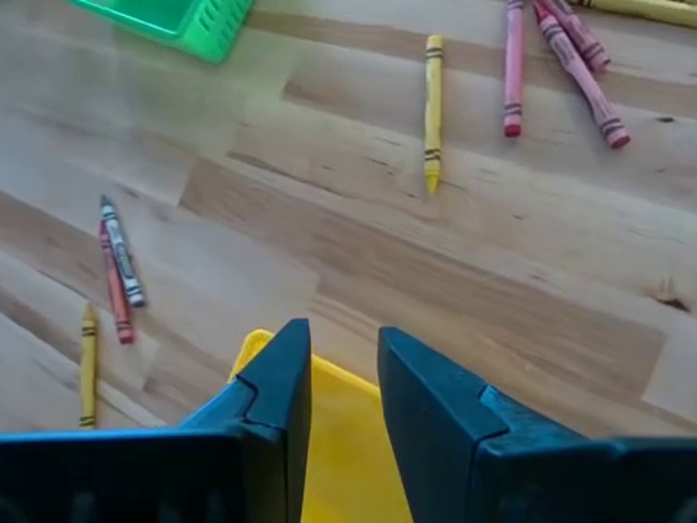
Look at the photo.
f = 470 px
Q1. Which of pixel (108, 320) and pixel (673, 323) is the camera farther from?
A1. Pixel (108, 320).

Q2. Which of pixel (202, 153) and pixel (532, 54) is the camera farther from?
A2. Pixel (202, 153).

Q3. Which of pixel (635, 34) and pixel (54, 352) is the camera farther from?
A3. Pixel (54, 352).

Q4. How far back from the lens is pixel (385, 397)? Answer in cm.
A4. About 9.9 cm.

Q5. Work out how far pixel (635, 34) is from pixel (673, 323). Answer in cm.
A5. About 14.6 cm.

